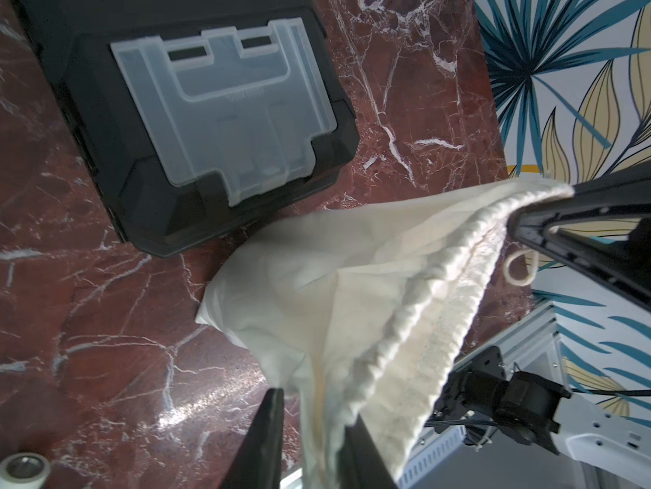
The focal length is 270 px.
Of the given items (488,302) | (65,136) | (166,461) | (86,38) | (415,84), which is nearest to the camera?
(86,38)

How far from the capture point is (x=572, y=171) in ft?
1.93

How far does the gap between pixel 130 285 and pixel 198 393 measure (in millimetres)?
145

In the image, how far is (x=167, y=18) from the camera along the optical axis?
162mm

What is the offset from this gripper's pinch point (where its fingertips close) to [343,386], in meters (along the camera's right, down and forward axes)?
(0.012, -0.010, -0.013)

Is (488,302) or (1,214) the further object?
(488,302)

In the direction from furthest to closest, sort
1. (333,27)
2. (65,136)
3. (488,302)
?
(488,302) → (333,27) → (65,136)

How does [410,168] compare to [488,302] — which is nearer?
[410,168]

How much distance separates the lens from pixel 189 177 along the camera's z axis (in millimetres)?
165

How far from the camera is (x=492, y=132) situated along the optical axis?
61.2 centimetres

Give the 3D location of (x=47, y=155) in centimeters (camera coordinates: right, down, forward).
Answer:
(-29.1, -8.7, 26.4)

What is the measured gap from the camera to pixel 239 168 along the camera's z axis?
0.18 metres

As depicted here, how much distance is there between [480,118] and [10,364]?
0.81 metres

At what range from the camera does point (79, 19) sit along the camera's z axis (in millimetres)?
141

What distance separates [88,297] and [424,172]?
1.729ft

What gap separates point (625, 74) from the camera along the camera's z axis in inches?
19.51

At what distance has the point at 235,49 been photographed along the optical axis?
0.18m

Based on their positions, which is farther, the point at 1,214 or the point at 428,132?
the point at 428,132

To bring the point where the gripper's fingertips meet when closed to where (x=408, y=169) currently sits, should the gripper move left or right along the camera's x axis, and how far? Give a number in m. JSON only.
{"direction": "right", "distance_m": 0.152}

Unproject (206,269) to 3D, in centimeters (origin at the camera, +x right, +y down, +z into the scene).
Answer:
(-14.9, 2.9, 33.2)

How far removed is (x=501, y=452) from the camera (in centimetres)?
56.3

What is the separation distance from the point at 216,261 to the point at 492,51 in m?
0.74

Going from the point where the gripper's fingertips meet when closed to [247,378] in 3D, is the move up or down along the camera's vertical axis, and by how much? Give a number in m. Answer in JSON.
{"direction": "down", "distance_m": 0.113}

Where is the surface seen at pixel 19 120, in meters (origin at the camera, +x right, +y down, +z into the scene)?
(-0.313, -0.119, 0.255)

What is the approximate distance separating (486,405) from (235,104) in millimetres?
543

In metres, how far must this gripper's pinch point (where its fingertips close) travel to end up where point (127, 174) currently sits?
0.15

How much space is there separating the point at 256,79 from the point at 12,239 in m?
0.29
